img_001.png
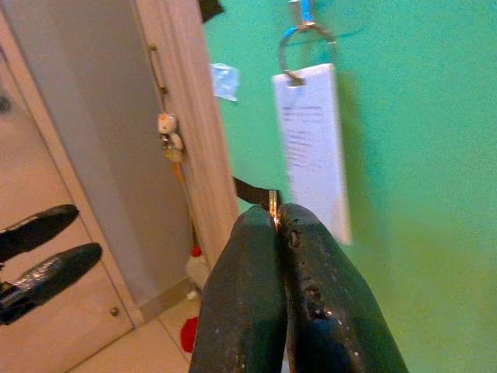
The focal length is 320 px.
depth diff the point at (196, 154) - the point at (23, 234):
466 mm
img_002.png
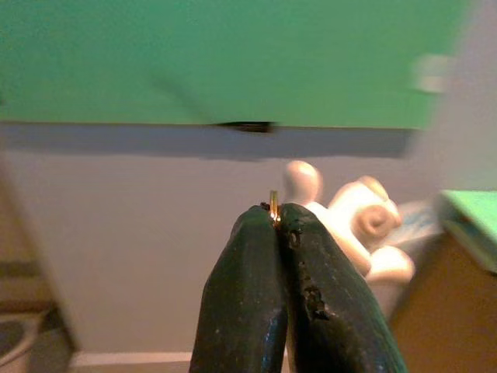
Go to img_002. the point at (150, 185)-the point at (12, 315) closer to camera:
The point at (150, 185)
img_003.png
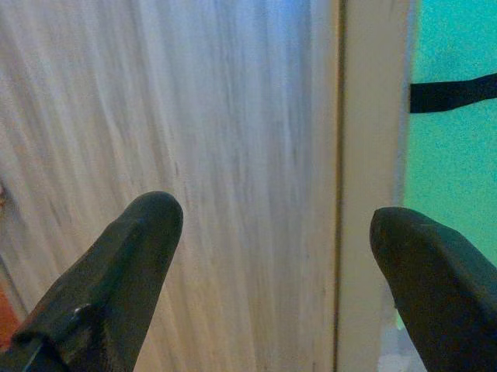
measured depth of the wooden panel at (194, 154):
403 mm
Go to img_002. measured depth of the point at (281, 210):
85 mm
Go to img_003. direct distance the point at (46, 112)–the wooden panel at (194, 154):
200 mm
